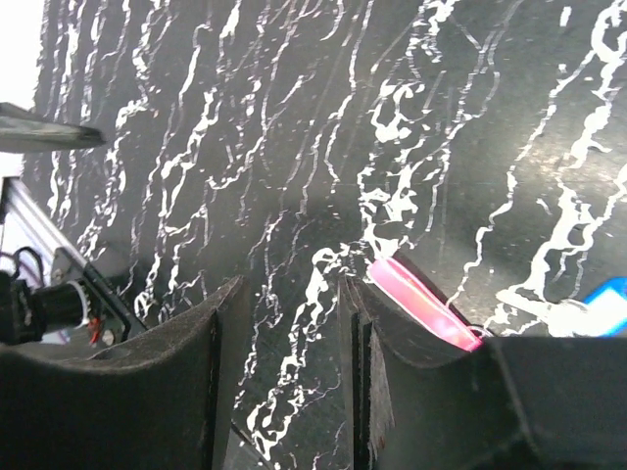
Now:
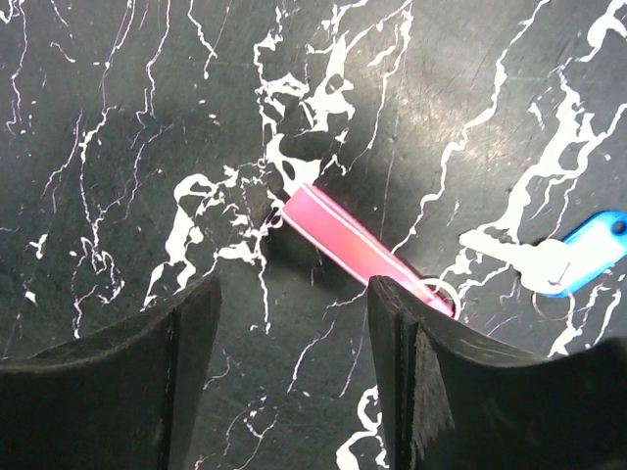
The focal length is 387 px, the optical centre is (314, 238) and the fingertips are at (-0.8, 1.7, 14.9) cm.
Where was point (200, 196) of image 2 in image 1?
[327, 261]
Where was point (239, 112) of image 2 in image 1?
[350, 211]
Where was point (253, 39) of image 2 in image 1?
[357, 170]
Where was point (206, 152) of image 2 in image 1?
[331, 235]
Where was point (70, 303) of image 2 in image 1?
[252, 325]
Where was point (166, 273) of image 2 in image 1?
[305, 310]
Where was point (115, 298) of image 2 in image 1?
[276, 324]
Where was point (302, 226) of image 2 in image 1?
[380, 283]
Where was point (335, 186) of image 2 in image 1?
[407, 256]
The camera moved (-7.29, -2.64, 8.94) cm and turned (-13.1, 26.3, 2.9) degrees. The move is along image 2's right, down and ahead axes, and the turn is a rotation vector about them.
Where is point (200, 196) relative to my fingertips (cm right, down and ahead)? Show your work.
Same point in image 1: (327, 261)
Lens distortion: small
With the camera's turn undone = (327, 261) rotated by (13.1, -26.3, -2.9) degrees = (136, 172)
Disparity in x = 136 - 200 = -64 px
Pixels from centre = 136 - 314 = -178 px
Depth = (focal length * move right - pixels from centre * move ahead) / disparity = (387 * (-7.29) - (-178) * 8.94) / (-64) = (-2821.23 - (-1591.32)) / (-64) = -1229.91 / (-64) = 19.2 cm
Right of the camera = (x - centre x) * depth / focal length = (200 - 314) * 19.2 / 387 = -5.7 cm
Down from the camera = (y - centre y) * depth / focal length = (196 - 238) * 19.2 / 387 = -2.1 cm
From the fingertips = (right, down, depth) - fingertips = (-5.7, -2.1, 19.2) - (-0.8, 1.7, 14.9) = (-4.9, -3.8, 4.3) cm
Between the fingers? no
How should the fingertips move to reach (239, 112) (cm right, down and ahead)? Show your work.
Same point in image 1: (350, 211)
Lens distortion: small
With the camera's turn undone = (350, 211) rotated by (13.1, -26.3, -2.9) degrees = (158, 115)
Disparity in x = 158 - 239 = -81 px
Pixels from centre = 158 - 314 = -156 px
Depth = (focal length * move right - pixels from centre * move ahead) / disparity = (387 * (-7.29) - (-156) * 8.94) / (-81) = (-2821.23 - (-1394.64)) / (-81) = -1426.59 / (-81) = 17.6 cm
Right of the camera = (x - centre x) * depth / focal length = (239 - 314) * 17.6 / 387 = -3.4 cm
Down from the camera = (y - centre y) * depth / focal length = (112 - 238) * 17.6 / 387 = -5.7 cm
From the fingertips = (right, down, depth) - fingertips = (-3.4, -5.7, 17.6) - (-0.8, 1.7, 14.9) = (-2.6, -7.4, 2.7) cm
Between the fingers? no
